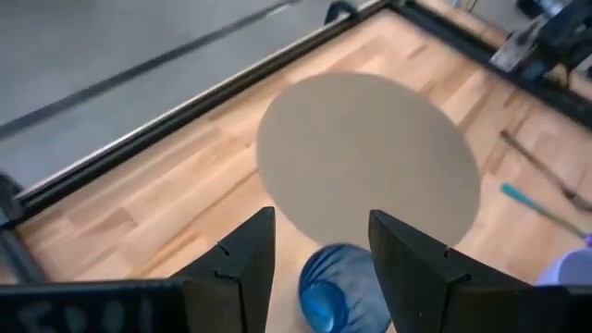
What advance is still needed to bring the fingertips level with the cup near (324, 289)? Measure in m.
0.186m
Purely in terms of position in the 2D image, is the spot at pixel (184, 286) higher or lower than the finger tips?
lower
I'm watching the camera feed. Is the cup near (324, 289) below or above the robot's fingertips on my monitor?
below
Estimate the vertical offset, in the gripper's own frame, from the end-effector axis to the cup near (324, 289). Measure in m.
0.197m down
